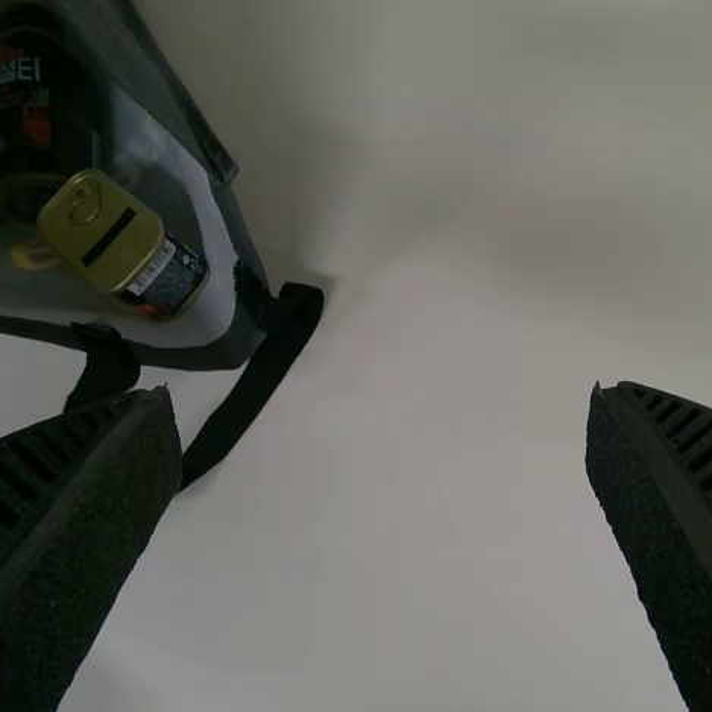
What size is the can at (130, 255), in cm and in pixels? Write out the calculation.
Actual size ≈ 10.8 cm
Edges: (57, 193), (186, 304)
Apparent size = √((186 - 57)² + (304 - 193)²) = 170 px
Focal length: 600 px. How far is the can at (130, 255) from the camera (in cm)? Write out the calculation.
Depth = focal length × actual size / apparent size = 600 × 10.8 / 170 = 38.1 cm
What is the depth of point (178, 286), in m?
0.364
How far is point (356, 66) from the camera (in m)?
0.396
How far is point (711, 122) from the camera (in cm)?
32.0
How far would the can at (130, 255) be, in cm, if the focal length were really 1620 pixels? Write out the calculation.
Depth = focal length × actual size / apparent size = 1620 × 10.8 / 170 = 102.9 cm
